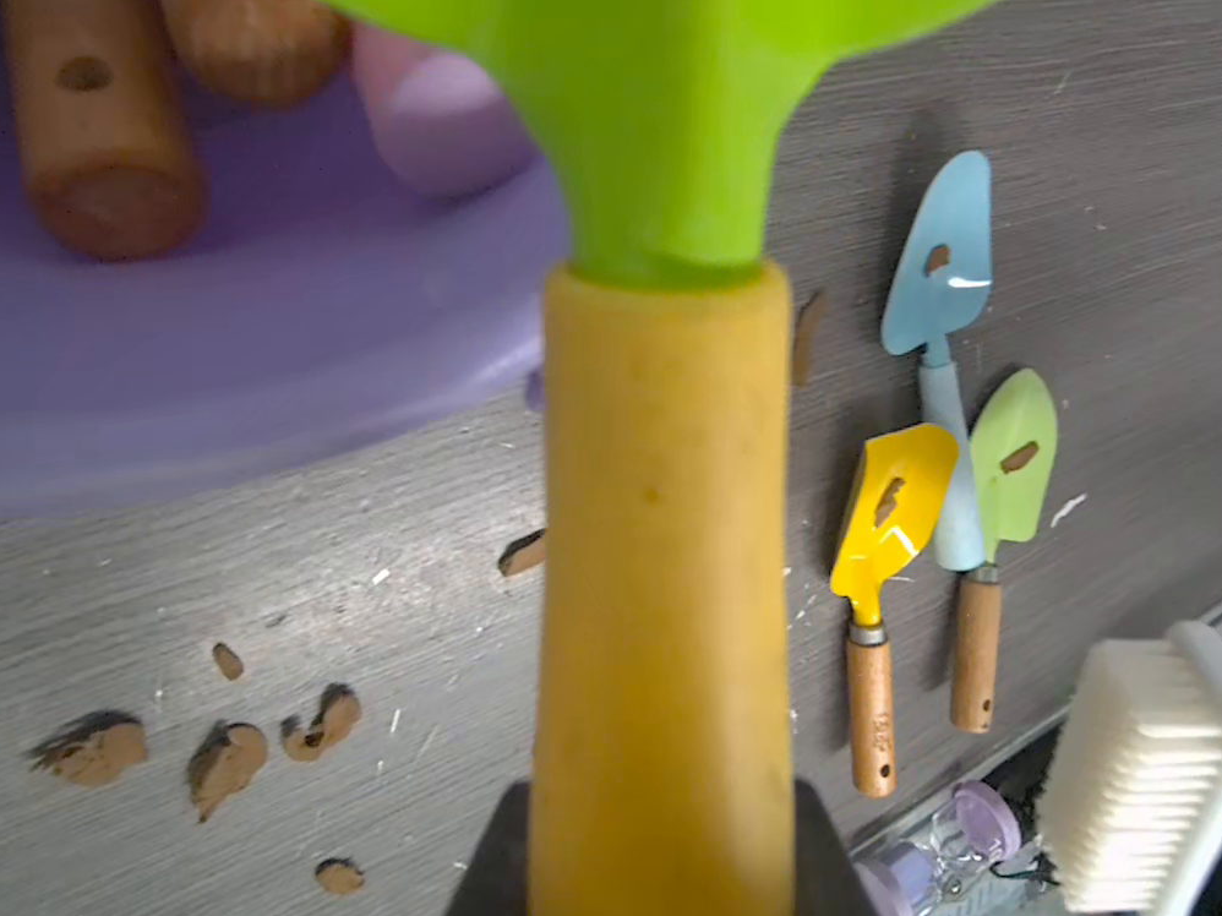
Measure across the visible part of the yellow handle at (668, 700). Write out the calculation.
True span ≈ 2.0 cm
Edge pixels: (539, 700), (787, 700)
Span in the image = 787 - 539 = 248 px
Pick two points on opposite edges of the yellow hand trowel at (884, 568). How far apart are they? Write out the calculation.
True span ≈ 16.1 cm
Edge pixels: (851, 737), (912, 426)
Span in the image = √((912 - 851)² + (737 - 426)²) = 317 px
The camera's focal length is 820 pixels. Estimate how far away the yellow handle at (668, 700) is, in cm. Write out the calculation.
Distance from the camera = focal length · true span / span in the image = 820 · 2.0 / 248 = 6.6 cm
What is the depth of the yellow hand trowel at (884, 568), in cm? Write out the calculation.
Distance from the camera = focal length · true span / span in the image = 820 · 16.1 / 317 = 41.6 cm
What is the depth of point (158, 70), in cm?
11.8
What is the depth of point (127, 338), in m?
0.093
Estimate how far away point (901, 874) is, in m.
0.477
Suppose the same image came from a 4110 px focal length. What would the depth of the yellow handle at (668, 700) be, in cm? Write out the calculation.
Distance from the camera = focal length · true span / span in the image = 4110 · 2.0 / 248 = 33.1 cm
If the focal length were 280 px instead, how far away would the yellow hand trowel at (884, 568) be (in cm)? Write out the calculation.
Distance from the camera = focal length · true span / span in the image = 280 · 16.1 / 317 = 14.2 cm
